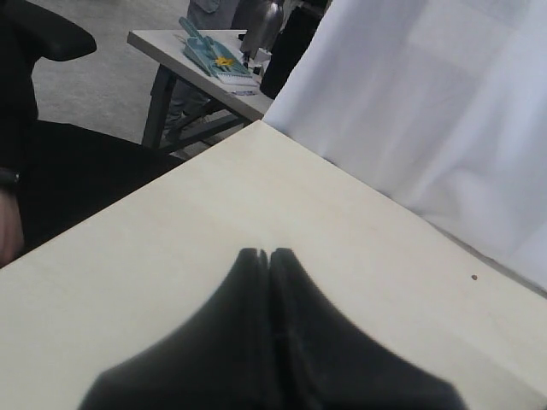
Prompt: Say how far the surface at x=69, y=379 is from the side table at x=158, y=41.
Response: about 77.7 cm

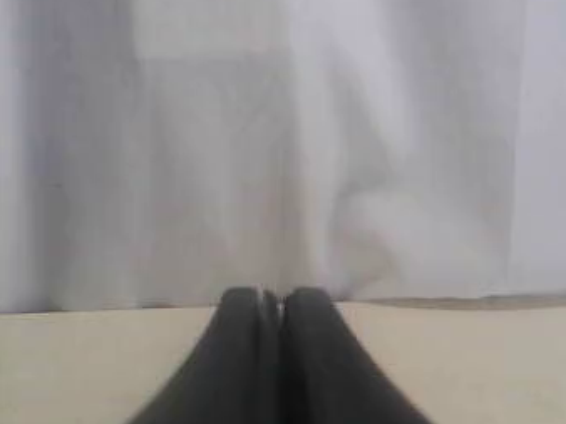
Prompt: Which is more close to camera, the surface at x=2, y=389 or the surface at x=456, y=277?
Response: the surface at x=2, y=389

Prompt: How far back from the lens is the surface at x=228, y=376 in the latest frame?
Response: about 9.0 cm

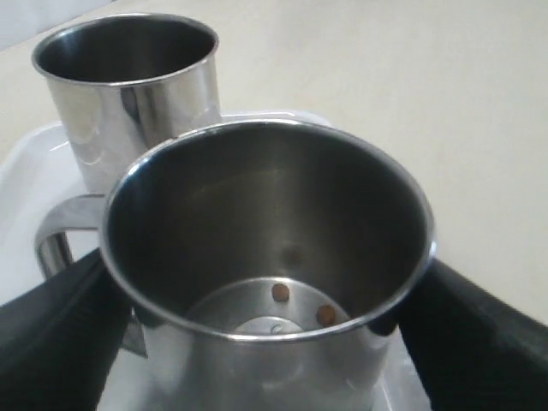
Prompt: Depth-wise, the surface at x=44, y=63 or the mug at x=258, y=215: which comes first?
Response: the mug at x=258, y=215

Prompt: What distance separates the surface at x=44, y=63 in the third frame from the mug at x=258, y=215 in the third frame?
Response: about 11.5 cm

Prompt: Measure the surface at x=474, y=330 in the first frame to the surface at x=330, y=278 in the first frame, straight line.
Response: about 19.0 cm

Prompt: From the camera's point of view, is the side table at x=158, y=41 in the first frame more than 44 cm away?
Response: yes

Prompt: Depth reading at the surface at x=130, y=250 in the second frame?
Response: about 71.1 cm

